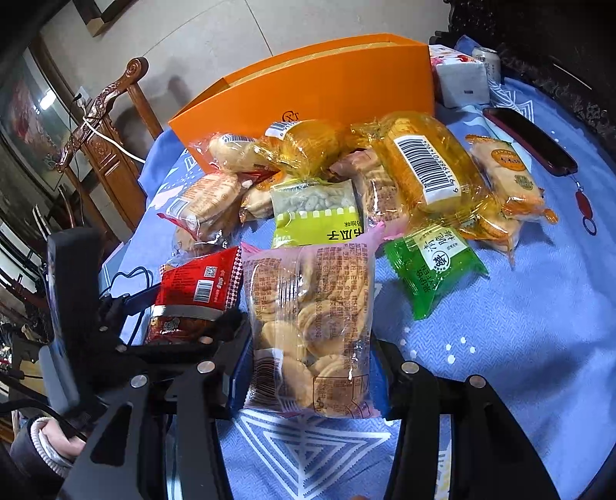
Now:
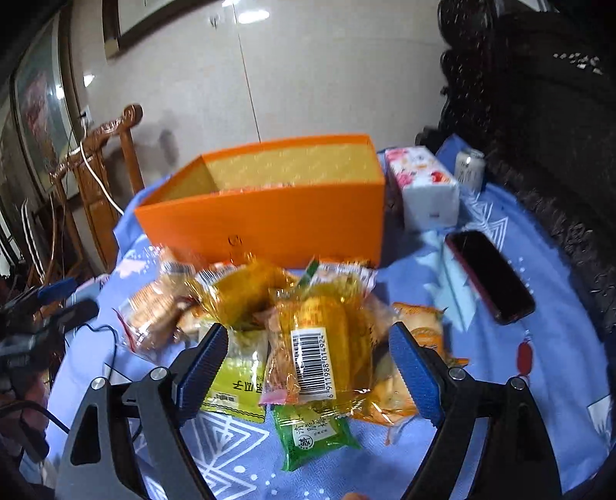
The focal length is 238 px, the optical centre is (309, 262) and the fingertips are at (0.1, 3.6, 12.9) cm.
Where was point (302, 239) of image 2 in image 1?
[359, 101]
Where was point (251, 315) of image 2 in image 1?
[328, 169]
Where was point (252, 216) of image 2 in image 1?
[305, 87]
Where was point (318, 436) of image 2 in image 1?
[451, 250]
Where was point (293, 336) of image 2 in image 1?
[398, 143]
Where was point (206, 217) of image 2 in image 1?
[256, 98]
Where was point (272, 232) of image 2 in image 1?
[328, 99]
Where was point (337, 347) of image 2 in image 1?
[444, 151]
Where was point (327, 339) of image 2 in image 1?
[431, 144]
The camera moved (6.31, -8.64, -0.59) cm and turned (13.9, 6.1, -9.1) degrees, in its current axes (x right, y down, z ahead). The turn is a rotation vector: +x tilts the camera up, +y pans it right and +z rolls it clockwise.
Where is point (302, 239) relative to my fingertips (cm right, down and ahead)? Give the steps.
In image 1: (359, 101)
Lens distortion: too large to triangulate
Depth ≈ 26.7 cm
Right of the camera = (x - centre x) · depth / focal length = (302 - 309) · 26.7 / 238 = -0.8 cm
Down from the camera = (y - centre y) · depth / focal length = (239 - 262) · 26.7 / 238 = -2.6 cm
From the fingertips = (right, down, depth) - fingertips = (-0.8, -2.6, 26.7) - (0.1, 3.6, 12.9) = (-0.9, -6.2, 13.8) cm
If I closed now, would that point be between the fingertips? no
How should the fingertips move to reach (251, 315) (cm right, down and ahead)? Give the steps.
In image 1: (328, 169)
Lens distortion: too large to triangulate
Depth ≈ 22.3 cm
Right of the camera ≈ -5.7 cm
Down from the camera ≈ 5.2 cm
From the fingertips = (right, down, depth) - fingertips = (-5.7, 5.2, 22.3) - (0.1, 3.6, 12.9) = (-5.8, 1.6, 9.4) cm
If I closed now, would that point be between the fingertips? no
